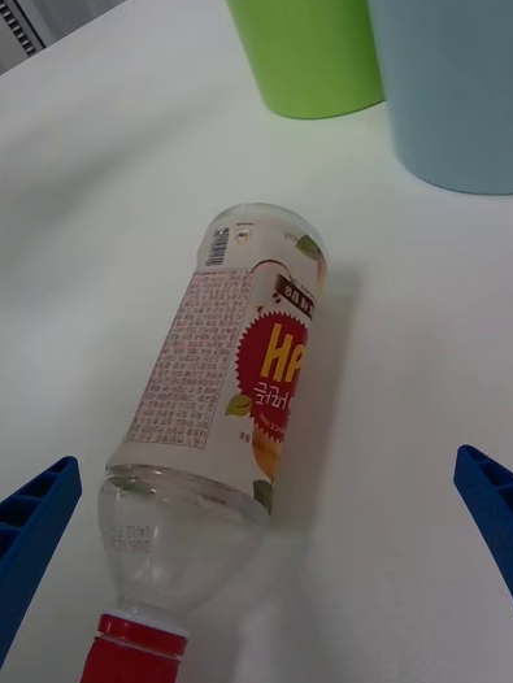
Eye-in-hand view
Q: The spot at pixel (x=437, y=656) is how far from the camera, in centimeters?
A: The spot at pixel (x=437, y=656) sits about 18.0 cm away.
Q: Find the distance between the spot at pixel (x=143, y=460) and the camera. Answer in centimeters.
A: The camera is 18.8 cm from the spot at pixel (x=143, y=460).
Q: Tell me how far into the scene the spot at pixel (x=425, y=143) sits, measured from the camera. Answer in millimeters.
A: The spot at pixel (x=425, y=143) sits about 297 mm away.
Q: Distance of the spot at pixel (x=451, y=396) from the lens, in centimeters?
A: 23.3 cm.
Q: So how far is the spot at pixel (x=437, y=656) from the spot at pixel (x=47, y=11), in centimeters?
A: 273.1 cm
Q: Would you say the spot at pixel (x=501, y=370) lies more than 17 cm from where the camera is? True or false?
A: true
